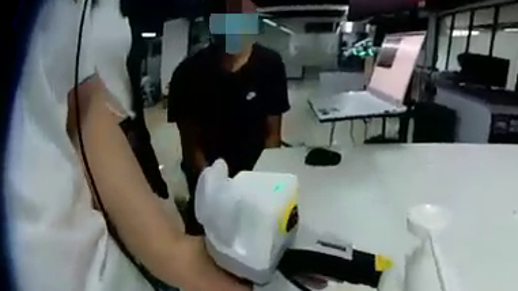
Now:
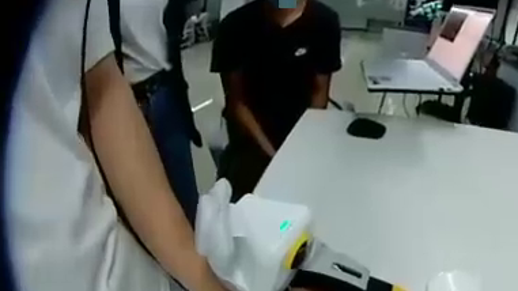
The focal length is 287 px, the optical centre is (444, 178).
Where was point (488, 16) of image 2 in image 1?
[421, 40]
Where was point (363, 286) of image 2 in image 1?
[348, 257]
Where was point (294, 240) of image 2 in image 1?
[287, 200]
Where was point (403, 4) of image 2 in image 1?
[334, 47]
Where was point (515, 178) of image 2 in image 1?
[469, 179]
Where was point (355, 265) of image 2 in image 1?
[338, 241]
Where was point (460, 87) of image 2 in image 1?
[403, 107]
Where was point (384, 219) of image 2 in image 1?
[355, 228]
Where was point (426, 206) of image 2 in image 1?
[391, 212]
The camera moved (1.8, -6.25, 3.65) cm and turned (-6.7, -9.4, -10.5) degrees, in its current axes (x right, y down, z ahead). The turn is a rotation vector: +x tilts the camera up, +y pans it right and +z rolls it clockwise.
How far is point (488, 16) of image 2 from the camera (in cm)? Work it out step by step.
In image 1: (421, 40)
Lens distortion: too large to triangulate
Depth by eye ≈ 74.0 cm
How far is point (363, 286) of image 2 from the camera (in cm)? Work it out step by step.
In image 1: (348, 257)
Lens distortion: too large to triangulate
Depth by eye ≈ 22.8 cm
